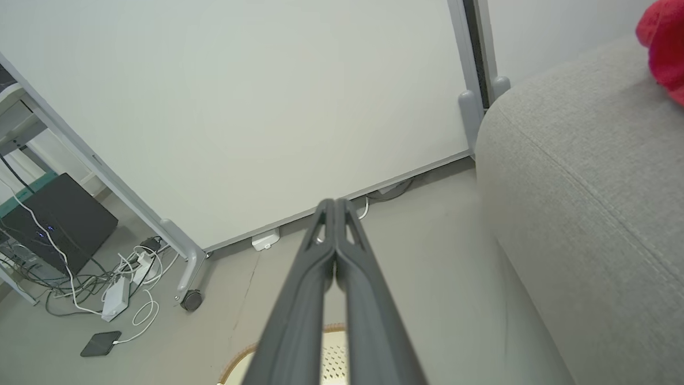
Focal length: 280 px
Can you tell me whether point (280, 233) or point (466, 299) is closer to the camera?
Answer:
Point (466, 299), it seems.
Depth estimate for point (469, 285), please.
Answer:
Approximately 574 millimeters.
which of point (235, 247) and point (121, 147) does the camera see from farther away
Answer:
Point (235, 247) is the more distant one.
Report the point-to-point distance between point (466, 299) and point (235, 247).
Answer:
Roughly 808 millimeters in a straight line.
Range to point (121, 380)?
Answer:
Depth: 777 millimeters.
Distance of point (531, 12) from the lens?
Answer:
It's 581 millimeters away.
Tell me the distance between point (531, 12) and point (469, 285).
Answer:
Estimated: 583 millimeters.
